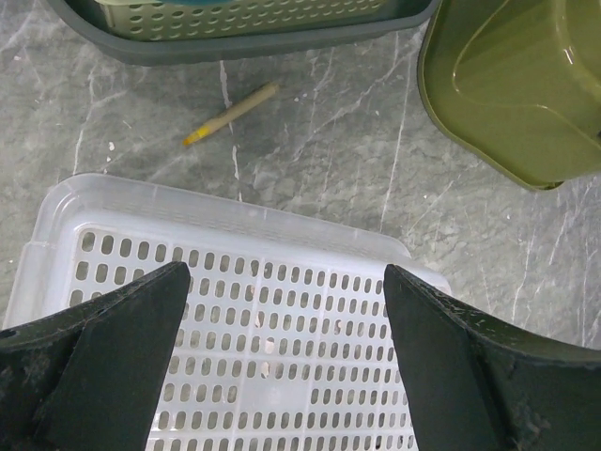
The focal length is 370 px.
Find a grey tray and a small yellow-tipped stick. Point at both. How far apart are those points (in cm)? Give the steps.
Grey tray: at (244, 42), depth ≈ 28.3 cm
Small yellow-tipped stick: at (230, 113), depth ≈ 32.6 cm
Difference in the image plane ≈ 4.5 cm
Depth difference = 32.6 - 28.3 = 4.3 cm
Total distance = √(difference in the image plane² + depth difference²) = √(4.5² + 4.3²) = 6.2 cm
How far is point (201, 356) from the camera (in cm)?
22.0
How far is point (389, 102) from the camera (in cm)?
40.2
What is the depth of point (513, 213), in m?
0.468
